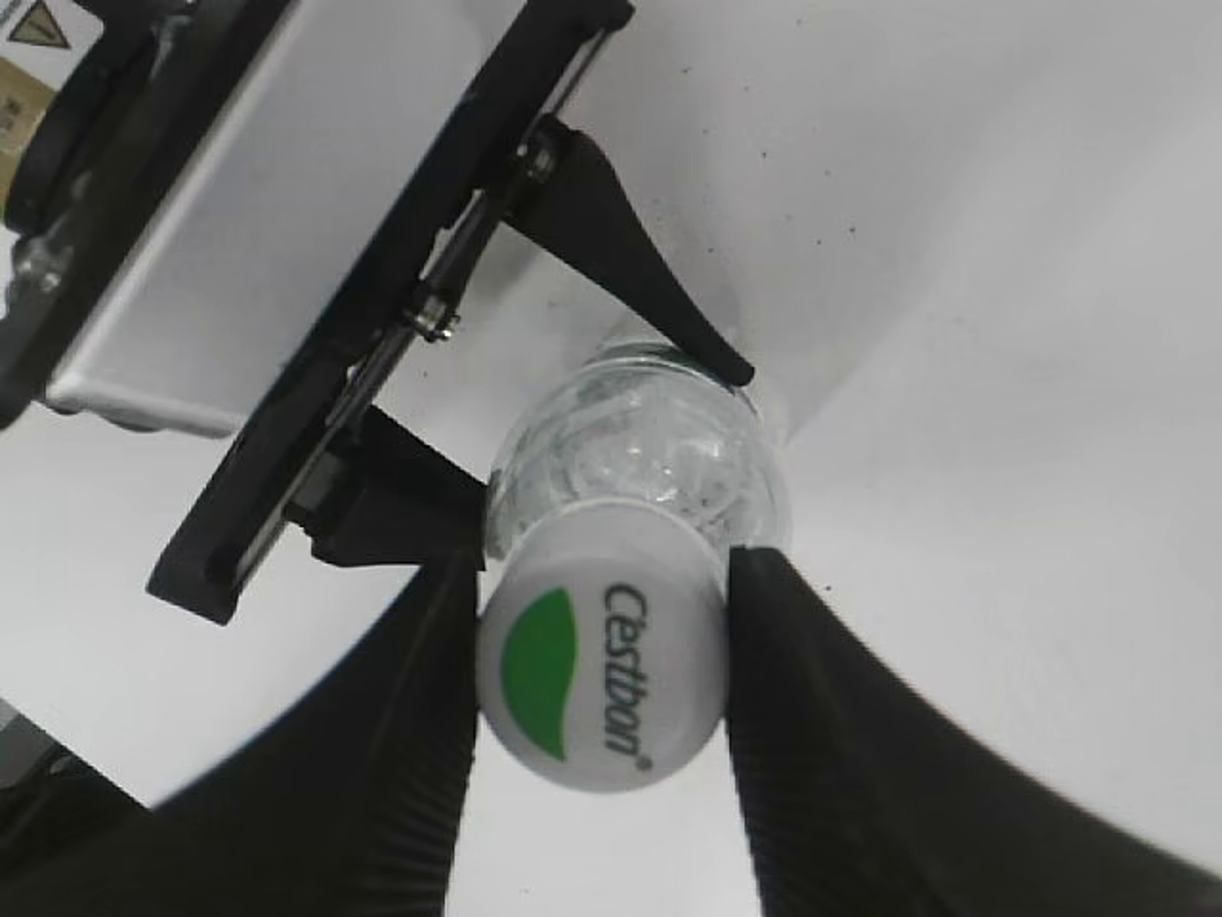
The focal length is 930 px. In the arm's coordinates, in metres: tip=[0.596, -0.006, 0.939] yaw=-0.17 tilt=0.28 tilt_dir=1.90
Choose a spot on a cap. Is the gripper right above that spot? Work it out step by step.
Cap: pixel (602, 669)
Where the gripper would land: (606, 620)
Error right in the image ≈ 0.000 m
Error up in the image ≈ -0.001 m
Image right, in the arm's axes = (cos(yaw), sin(yaw)) = (cos(-0.17), sin(-0.17)) = (0.986, -0.169)
Image up, in the arm's axes = (-sin(yaw), cos(yaw)) = (0.169, 0.986)
Move = error right × image right + error up × image up = 0.000 × (0.986, -0.169) + (-0.001) × (0.169, 0.986) = (0.000, -0.001) m
New position = tip + move = (0.596, -0.006) + (0.000, -0.001) = (0.596, -0.007) m
Distance to move = √(0.000² + (-0.001)²) = 0.001 m
Lined up (within 0.02 m)? 0.001 < 0.02, so yes
